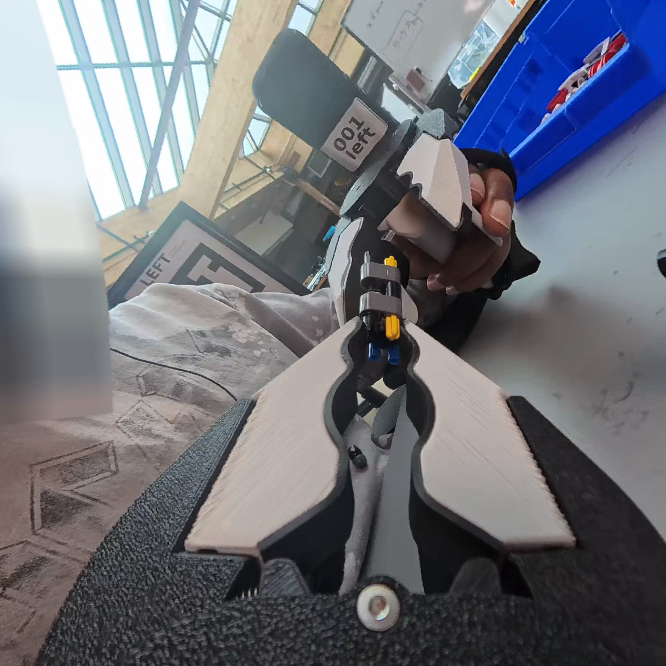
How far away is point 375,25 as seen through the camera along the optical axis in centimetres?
215.0

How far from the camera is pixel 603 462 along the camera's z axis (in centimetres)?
14.3

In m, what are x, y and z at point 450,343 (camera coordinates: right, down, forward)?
(0.115, 0.012, 0.352)

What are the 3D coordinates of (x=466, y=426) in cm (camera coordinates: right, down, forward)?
(3.1, 2.1, 8.2)

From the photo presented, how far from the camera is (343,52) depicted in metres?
5.30

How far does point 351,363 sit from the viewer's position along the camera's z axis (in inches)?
4.26

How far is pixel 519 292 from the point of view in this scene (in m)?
0.31

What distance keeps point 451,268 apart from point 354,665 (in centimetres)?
22.4

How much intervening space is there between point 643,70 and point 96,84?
6333 mm

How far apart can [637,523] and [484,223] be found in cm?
15.7

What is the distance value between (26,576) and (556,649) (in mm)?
278

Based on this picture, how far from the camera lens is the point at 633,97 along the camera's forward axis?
304 millimetres

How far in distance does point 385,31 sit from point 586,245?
2.43m

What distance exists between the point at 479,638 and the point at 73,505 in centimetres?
27.7

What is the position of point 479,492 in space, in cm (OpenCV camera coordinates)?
(2.8, 3.0, 6.7)

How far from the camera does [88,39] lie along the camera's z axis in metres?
4.98

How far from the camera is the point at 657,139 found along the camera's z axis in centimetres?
25.8

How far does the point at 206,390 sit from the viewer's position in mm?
338
